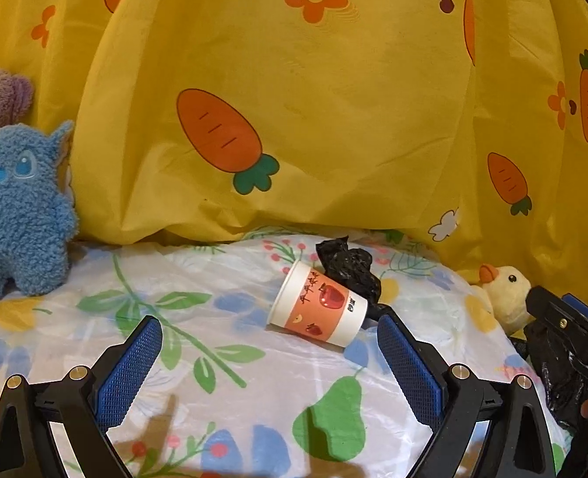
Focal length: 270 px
the bed at pixel (54, 337) depth value: 15.3 cm.
estimated depth of the tipped paper cup at pixel (316, 312): 22.6 cm.
the spot at (250, 88) → the spot at (108, 172) length: 19.4 cm.
the spot at (250, 88) depth estimate: 28.9 cm.
